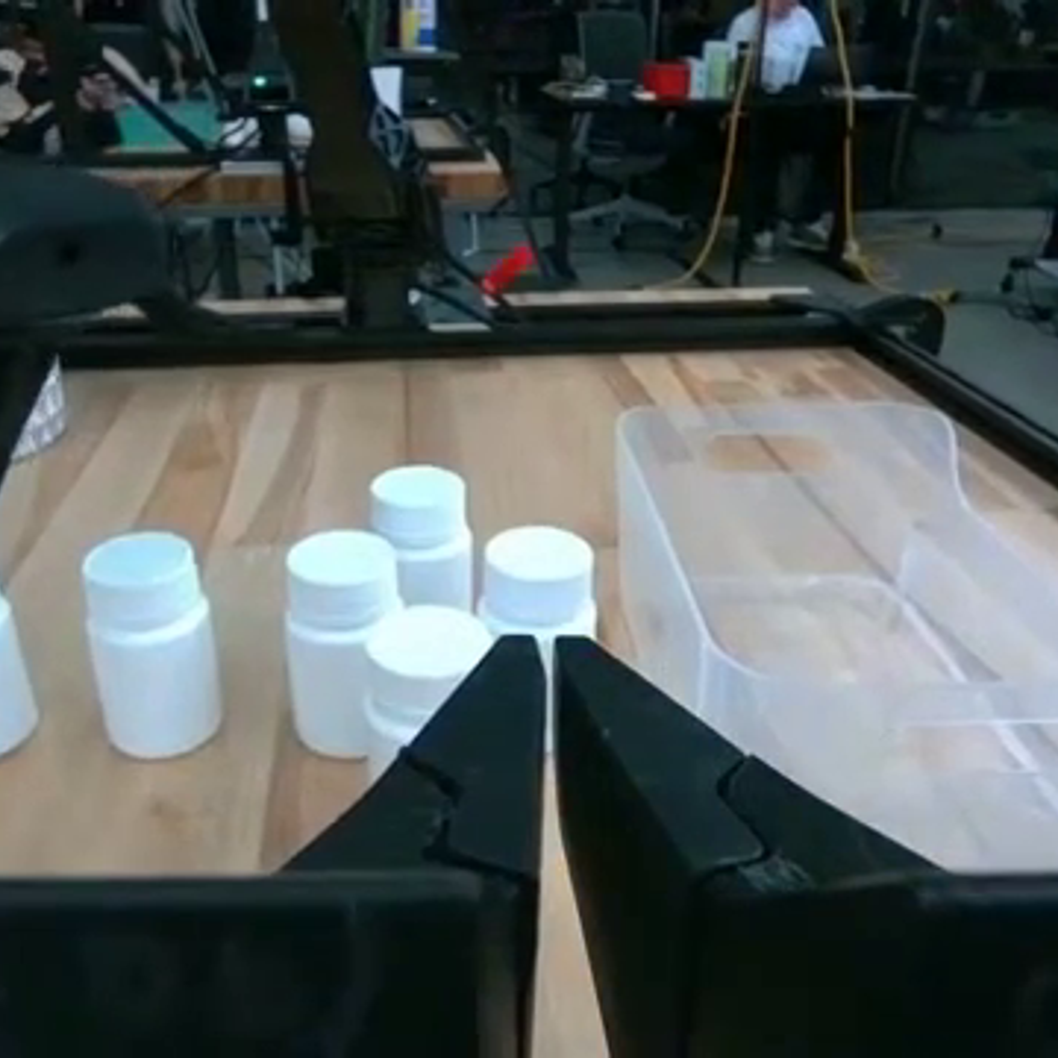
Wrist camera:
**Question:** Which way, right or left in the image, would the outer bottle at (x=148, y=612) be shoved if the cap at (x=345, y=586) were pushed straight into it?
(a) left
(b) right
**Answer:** a

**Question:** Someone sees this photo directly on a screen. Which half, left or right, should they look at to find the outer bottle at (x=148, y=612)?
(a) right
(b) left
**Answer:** b

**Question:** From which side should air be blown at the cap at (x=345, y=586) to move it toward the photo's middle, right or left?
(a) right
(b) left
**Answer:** b

